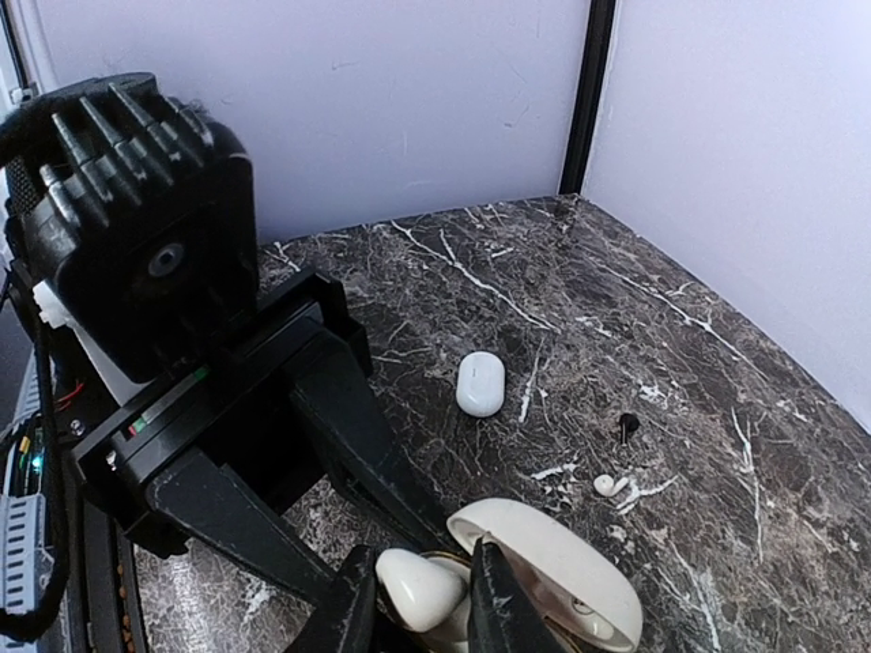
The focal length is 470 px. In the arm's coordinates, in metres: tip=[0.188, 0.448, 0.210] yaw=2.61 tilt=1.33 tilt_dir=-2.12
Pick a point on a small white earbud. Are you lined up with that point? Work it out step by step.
Small white earbud: at (603, 483)
Where the gripper would land, going straight down: below the image
Gap right in the image ≈ 0.148 m
Gap up in the image ≈ 0.136 m
Image right, in the arm's axes = (cos(yaw), sin(yaw)) = (cos(2.61), sin(2.61)) = (-0.862, 0.507)
Image up, in the arm's axes = (-sin(yaw), cos(yaw)) = (-0.507, -0.862)
Move = gap right * image right + gap up * image up = 0.148 * (-0.862, 0.507) + 0.136 * (-0.507, -0.862) = (-0.197, -0.042) m
Goal = tip + move = (0.188, 0.448) + (-0.197, -0.042) = (-0.009, 0.406) m
Distance to move = sqrt((-0.197)^2 + (-0.042)^2) = 0.201 m
Lined up (within 0.02 m)? 0.201 >= 0.02, so no
